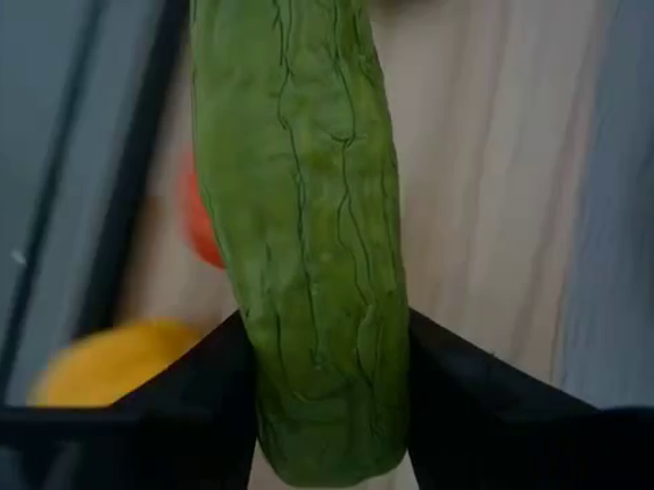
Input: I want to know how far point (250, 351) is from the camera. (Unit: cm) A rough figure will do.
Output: Point (250, 351) is at a depth of 8 cm.
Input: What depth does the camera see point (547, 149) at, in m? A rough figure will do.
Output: The camera is separated from point (547, 149) by 0.22 m.
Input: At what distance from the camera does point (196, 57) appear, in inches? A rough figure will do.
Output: From where the picture was taken, point (196, 57) is about 4 in away.
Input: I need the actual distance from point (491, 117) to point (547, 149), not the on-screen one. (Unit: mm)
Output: A straight line from point (491, 117) to point (547, 149) would be 30 mm long.
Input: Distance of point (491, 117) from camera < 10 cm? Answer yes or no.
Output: No.
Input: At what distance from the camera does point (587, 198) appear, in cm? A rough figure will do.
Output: Measured from the camera, point (587, 198) is 21 cm away.
